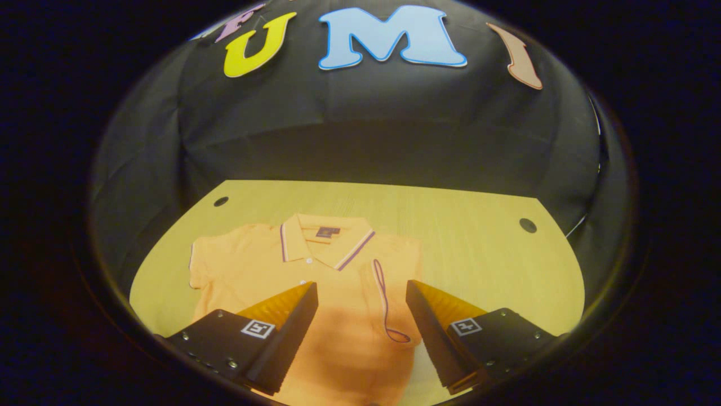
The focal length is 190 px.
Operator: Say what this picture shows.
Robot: A gripper with two jaws is held over an orange polo shirt laid out on a table, with a dark cloth backdrop behind it.
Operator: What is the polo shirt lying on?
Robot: The polo shirt is lying on a light wooden-looking table.
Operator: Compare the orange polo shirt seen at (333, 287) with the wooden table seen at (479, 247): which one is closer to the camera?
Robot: the orange polo shirt
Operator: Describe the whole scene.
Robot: A wide, round fisheye view shows a light yellowish table with an orange polo shirt spread out on it, and two gripper jaws reaching in from the bottom. Behind the table hangs a dark cloth with large colourful letters on it, including a yellow U and a blue M. The corners of the picture are black.
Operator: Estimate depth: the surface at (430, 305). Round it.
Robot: 10 cm
